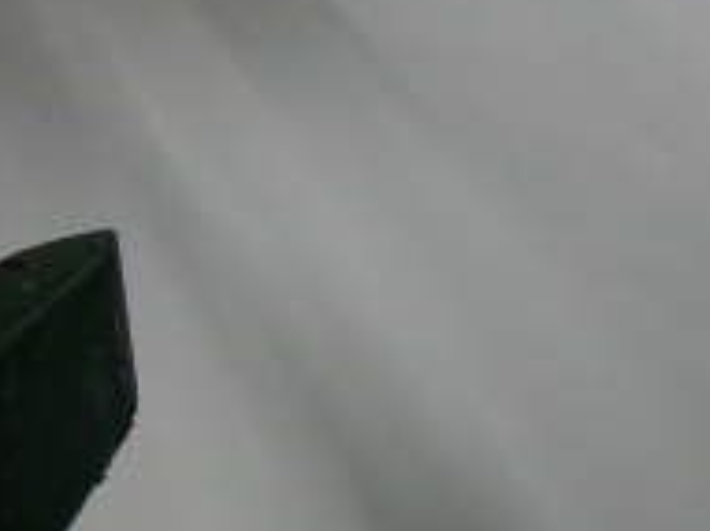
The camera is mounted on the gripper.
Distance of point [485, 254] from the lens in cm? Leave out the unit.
19.3

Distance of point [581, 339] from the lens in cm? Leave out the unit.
17.8

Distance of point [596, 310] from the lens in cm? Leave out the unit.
18.1

